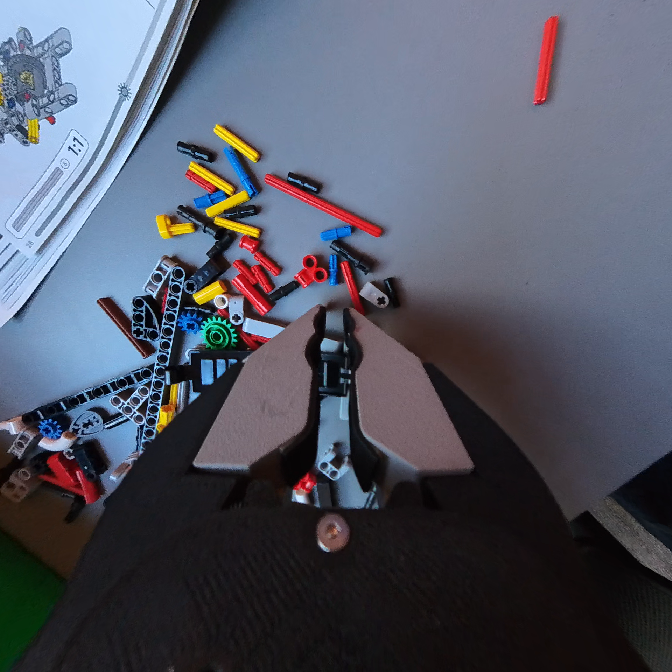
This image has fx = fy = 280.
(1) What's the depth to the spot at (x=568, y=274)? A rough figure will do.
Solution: around 15 centimeters
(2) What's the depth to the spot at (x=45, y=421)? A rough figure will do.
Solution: around 17 centimeters
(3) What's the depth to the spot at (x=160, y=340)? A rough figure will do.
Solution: around 15 centimeters
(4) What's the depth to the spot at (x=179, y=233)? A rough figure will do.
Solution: around 15 centimeters
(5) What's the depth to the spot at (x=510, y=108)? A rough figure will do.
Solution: around 13 centimeters
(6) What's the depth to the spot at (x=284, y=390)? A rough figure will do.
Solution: around 8 centimeters
